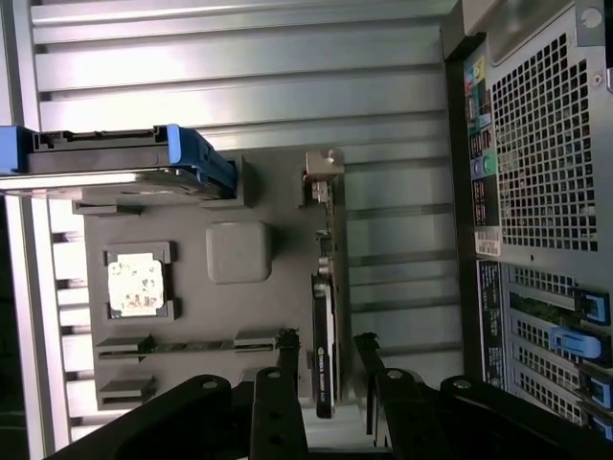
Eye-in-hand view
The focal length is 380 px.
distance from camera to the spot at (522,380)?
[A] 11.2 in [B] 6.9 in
[A]
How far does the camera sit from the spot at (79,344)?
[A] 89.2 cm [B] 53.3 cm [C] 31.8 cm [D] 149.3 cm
[C]
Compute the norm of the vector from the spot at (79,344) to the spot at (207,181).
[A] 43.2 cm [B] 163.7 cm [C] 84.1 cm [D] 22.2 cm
[D]
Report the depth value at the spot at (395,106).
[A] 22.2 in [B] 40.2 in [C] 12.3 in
[C]
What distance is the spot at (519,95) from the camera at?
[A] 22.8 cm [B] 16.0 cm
[A]
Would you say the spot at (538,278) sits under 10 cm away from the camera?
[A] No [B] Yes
[A]
